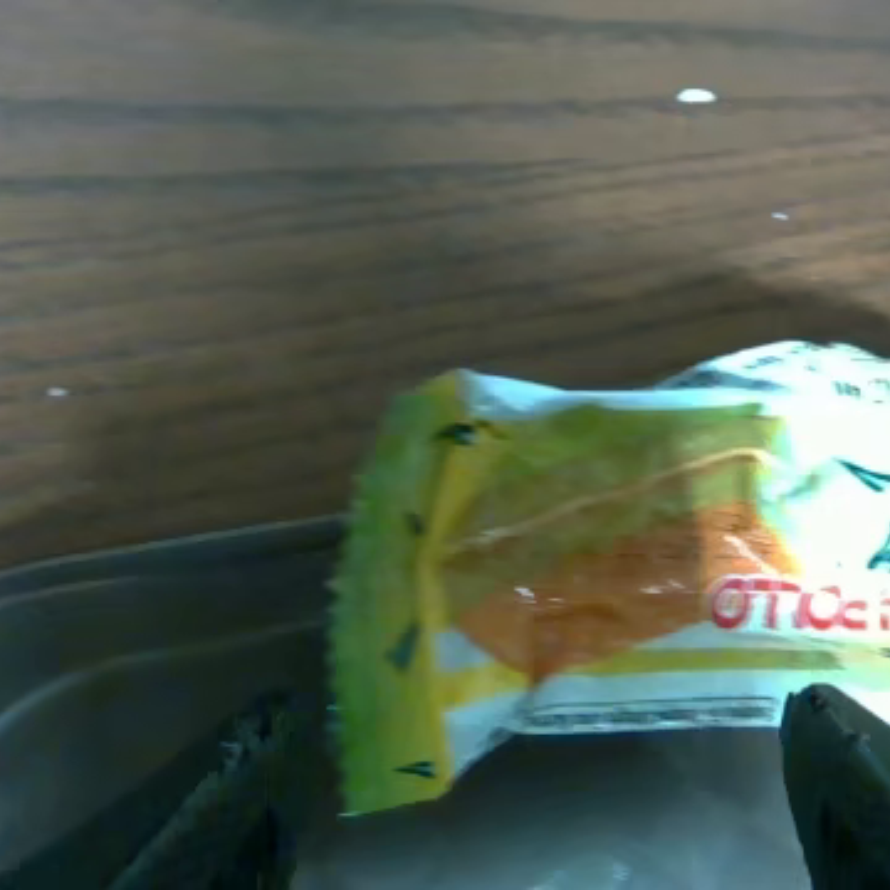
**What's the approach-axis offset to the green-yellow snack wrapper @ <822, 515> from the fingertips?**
Roughly 2.5 cm ahead of the tips.

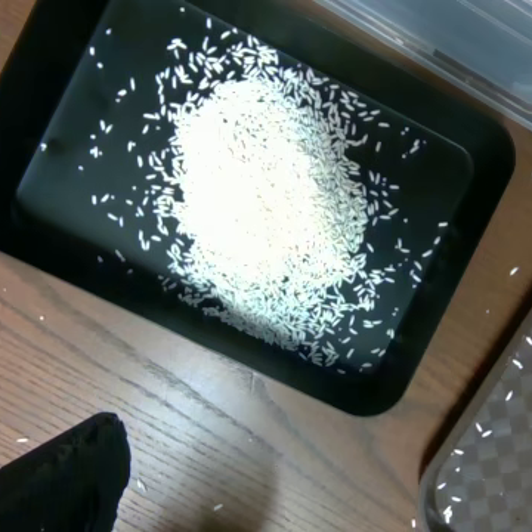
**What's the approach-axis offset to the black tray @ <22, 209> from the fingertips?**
Roughly 20.3 cm ahead of the tips.

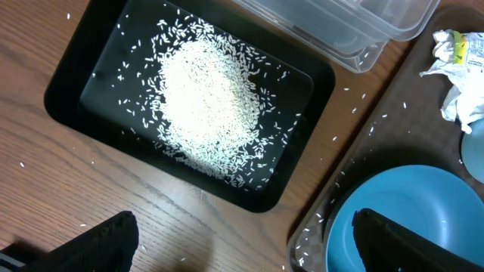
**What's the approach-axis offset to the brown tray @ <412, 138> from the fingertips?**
Roughly 21.5 cm ahead of the tips.

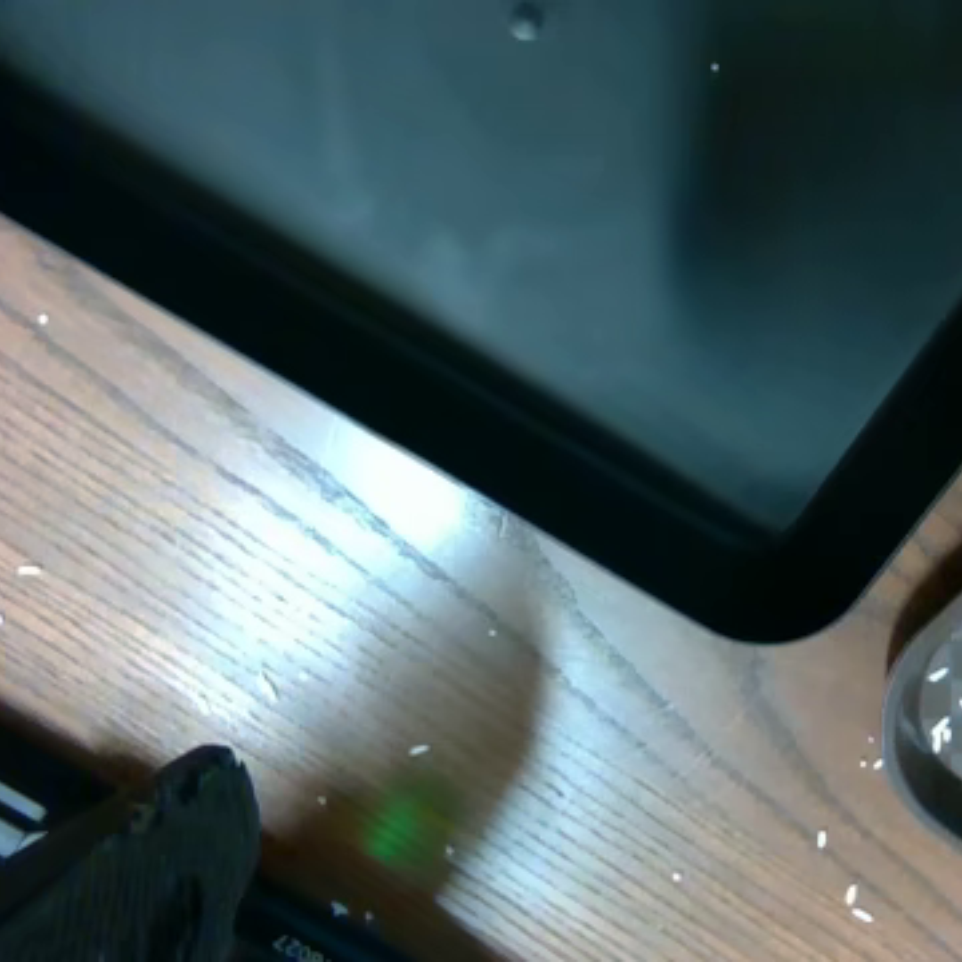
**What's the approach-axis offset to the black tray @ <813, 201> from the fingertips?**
Roughly 14.8 cm ahead of the tips.

